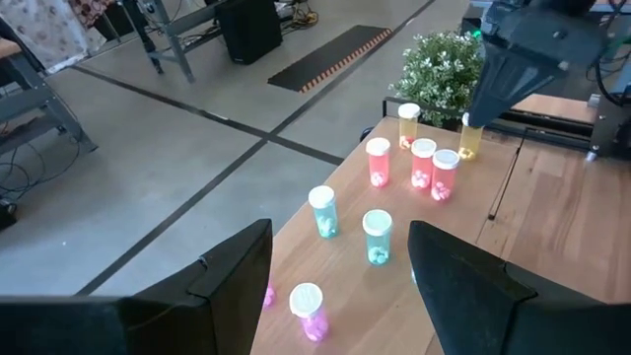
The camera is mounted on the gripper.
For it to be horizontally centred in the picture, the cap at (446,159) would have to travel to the left.
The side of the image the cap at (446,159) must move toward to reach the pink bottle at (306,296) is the left.
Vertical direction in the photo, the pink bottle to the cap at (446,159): up.
